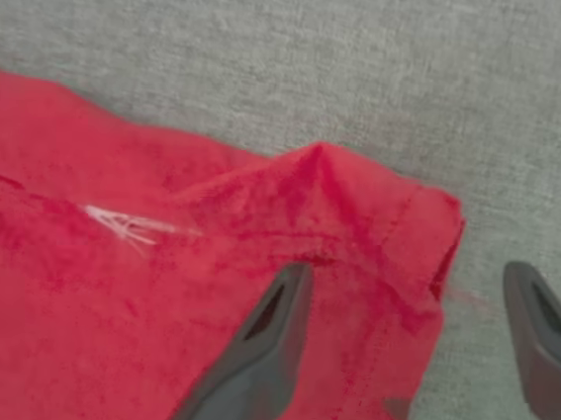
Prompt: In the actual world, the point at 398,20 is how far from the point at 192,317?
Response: 9.0 centimetres

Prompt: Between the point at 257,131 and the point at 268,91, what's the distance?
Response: 1.0 centimetres

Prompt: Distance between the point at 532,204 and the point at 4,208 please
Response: 12.8 centimetres

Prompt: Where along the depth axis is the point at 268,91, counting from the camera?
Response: 12.6 centimetres

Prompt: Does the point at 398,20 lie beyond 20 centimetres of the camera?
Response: no

